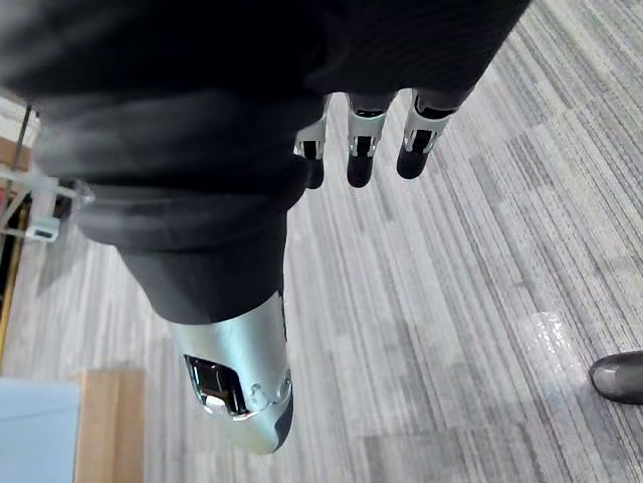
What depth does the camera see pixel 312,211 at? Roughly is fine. 32 in.
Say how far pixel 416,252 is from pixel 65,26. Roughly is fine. 26 in.
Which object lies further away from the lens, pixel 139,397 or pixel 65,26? Pixel 139,397.
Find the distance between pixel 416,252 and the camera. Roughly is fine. 25 in.
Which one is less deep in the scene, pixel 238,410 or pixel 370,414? Pixel 238,410.
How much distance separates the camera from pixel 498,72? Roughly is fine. 25 in.
